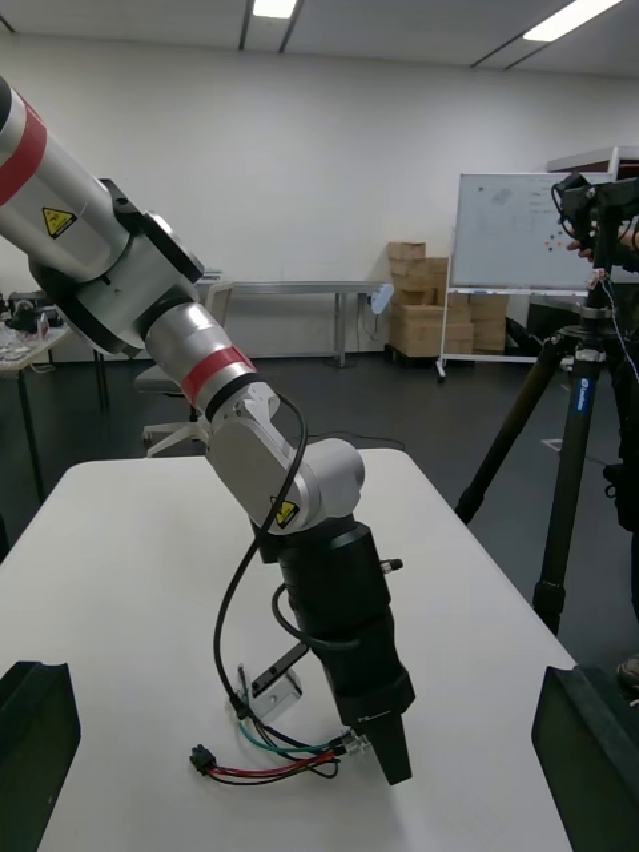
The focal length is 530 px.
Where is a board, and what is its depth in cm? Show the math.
Position in the image: (498, 229)
Edges: (520, 175), (520, 286)
Apparent span = 286 − 175 = 111 px
Real span ≈ 83.1 cm
Depth = focal length × real span ÷ apparent span = 530 × 83.1 ÷ 111 = 396.8 cm
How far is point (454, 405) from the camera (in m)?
3.820
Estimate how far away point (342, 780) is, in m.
0.454
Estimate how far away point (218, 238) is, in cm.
446.6
